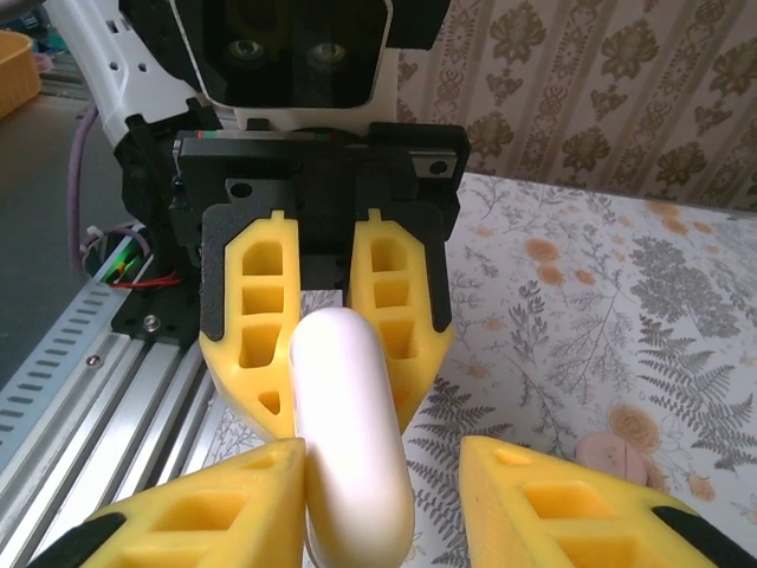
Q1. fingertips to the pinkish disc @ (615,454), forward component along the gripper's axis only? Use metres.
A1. 0.174 metres.

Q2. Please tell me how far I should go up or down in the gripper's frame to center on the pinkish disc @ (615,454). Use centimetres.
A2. The TCP, moving up or down in the gripper's frame to center on the pinkish disc @ (615,454), needs to go 17.7 centimetres down.

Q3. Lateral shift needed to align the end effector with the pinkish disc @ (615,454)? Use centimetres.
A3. Roughly 16.7 centimetres right for the pinkish disc @ (615,454).

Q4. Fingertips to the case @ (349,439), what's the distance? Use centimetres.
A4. It measures 1.0 centimetres.

